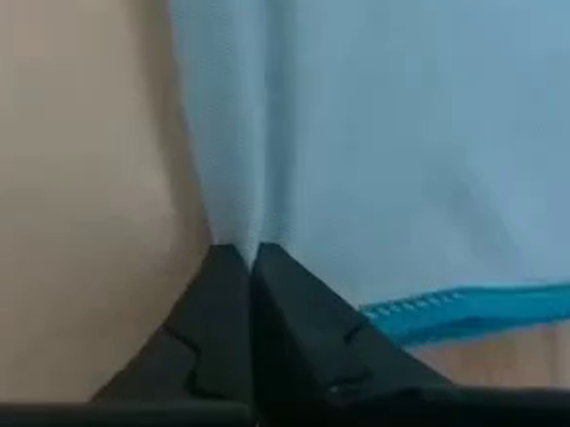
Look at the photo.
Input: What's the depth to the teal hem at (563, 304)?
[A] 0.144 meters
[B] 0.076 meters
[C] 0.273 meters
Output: A
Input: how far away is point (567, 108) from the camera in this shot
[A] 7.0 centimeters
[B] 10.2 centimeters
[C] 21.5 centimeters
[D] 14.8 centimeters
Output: D
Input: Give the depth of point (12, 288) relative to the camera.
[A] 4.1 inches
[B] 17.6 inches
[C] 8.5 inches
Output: A
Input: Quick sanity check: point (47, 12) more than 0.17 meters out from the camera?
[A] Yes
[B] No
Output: B
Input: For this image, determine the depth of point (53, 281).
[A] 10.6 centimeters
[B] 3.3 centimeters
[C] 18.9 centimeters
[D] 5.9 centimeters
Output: A
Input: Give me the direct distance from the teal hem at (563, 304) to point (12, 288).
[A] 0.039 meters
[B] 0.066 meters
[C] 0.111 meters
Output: C
